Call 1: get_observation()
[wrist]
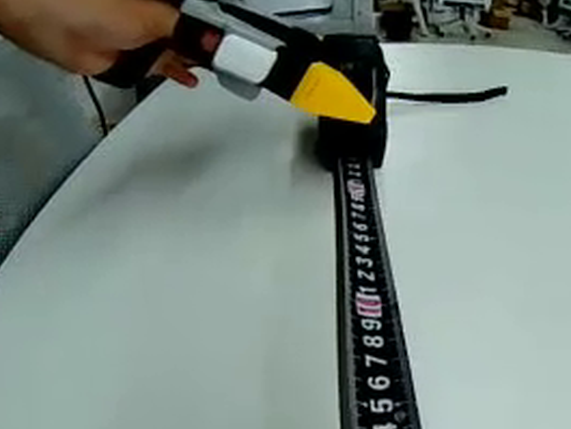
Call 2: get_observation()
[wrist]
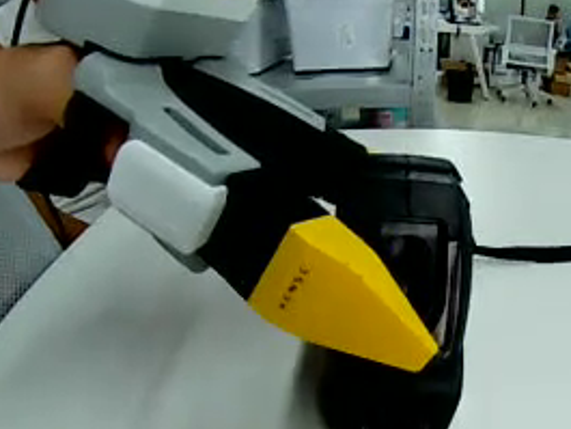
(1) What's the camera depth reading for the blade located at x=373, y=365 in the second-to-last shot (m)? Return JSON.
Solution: {"value_m": 0.154}
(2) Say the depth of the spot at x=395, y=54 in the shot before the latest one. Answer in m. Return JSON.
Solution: {"value_m": 0.575}
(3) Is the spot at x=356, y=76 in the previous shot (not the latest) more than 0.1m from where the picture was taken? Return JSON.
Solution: {"value": true}
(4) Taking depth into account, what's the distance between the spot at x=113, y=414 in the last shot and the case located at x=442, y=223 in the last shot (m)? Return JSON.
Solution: {"value_m": 0.159}
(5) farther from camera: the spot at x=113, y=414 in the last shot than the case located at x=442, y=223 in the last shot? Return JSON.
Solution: {"value": true}
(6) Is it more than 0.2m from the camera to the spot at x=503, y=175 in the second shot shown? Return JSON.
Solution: {"value": true}
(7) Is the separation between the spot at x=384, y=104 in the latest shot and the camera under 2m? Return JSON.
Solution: {"value": true}
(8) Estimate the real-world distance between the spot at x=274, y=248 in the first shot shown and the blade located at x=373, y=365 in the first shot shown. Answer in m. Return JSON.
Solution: {"value_m": 0.101}
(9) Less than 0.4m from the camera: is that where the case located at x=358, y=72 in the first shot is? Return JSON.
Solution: {"value": true}
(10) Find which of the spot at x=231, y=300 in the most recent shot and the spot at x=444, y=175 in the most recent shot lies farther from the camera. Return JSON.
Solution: {"value": "spot at x=231, y=300 in the most recent shot"}
